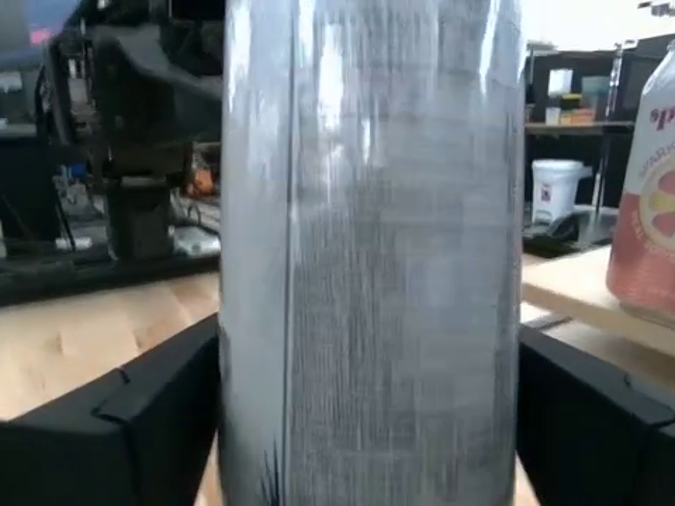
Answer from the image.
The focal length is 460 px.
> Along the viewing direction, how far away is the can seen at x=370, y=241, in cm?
~6.7 centimetres
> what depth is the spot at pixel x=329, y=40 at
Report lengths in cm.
~6.7 centimetres
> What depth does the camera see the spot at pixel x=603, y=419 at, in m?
~0.069 metres
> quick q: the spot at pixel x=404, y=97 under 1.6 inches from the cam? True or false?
false
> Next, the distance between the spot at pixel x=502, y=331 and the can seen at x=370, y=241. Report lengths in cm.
~2.7 centimetres
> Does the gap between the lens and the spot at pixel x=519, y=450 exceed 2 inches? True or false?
true
